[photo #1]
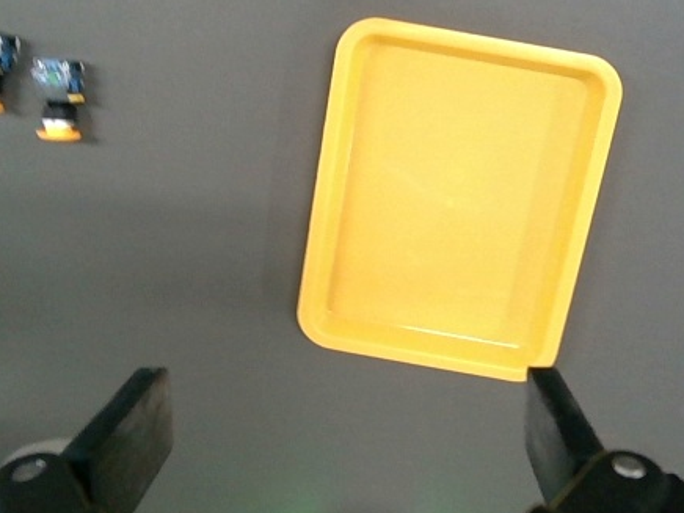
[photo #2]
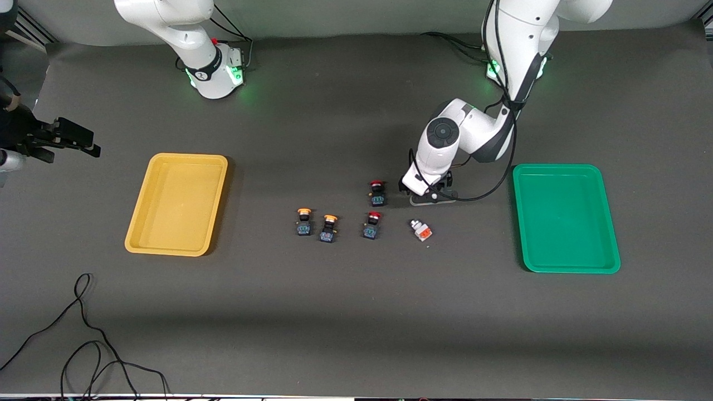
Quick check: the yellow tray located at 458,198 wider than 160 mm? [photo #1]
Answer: yes
